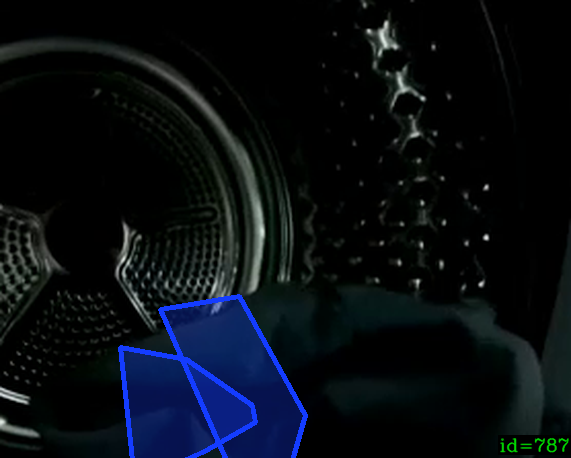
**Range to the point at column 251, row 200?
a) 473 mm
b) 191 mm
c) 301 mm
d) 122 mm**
a

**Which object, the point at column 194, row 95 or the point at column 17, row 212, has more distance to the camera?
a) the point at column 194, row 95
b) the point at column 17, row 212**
a

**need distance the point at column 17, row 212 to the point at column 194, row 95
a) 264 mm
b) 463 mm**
a

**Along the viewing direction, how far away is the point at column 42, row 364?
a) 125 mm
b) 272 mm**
b

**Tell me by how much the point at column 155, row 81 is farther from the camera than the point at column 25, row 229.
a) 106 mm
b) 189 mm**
a

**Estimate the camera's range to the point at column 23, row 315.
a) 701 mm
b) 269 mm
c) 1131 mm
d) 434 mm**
b

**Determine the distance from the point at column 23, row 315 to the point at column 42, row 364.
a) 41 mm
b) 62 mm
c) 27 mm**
b

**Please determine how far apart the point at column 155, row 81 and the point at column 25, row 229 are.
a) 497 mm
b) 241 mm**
b

